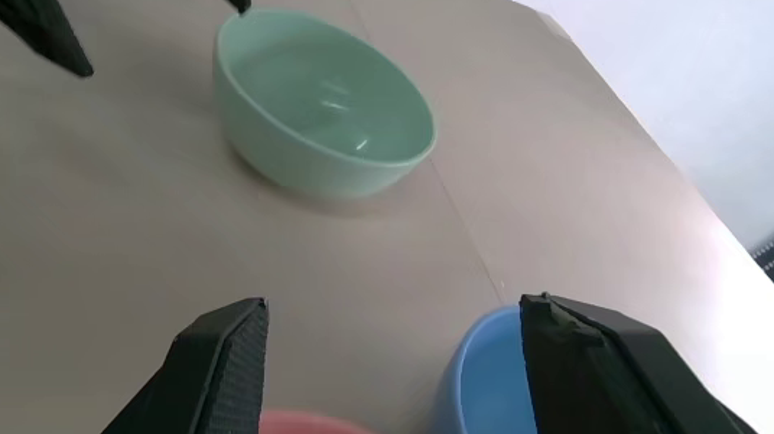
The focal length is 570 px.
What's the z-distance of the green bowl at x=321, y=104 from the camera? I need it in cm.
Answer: Around 36 cm.
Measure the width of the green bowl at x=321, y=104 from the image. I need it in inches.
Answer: Around 5 in.
